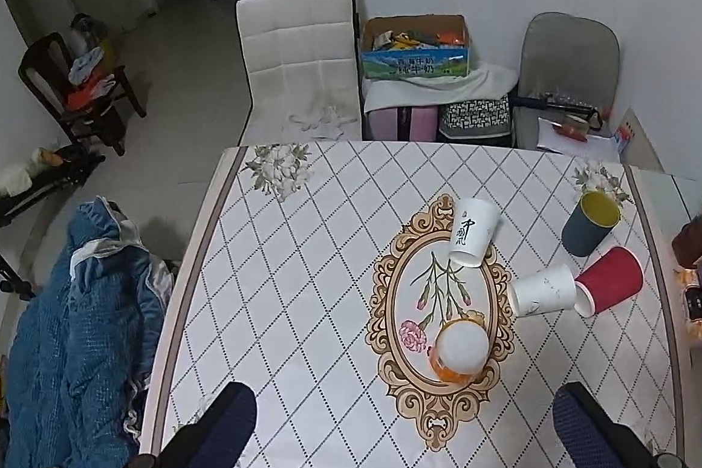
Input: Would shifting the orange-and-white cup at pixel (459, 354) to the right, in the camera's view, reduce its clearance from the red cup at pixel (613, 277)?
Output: yes
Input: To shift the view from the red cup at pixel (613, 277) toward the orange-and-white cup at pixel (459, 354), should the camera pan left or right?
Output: left
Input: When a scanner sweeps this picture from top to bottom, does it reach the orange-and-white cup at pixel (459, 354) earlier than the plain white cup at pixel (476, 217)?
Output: no
